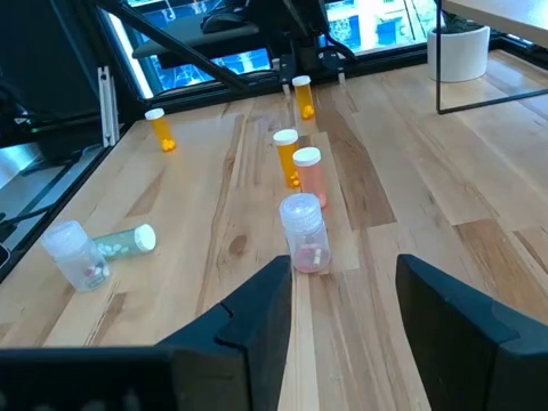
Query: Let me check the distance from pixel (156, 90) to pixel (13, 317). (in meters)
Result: 0.569
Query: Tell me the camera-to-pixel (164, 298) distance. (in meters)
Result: 0.326
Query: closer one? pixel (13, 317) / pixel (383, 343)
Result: pixel (383, 343)
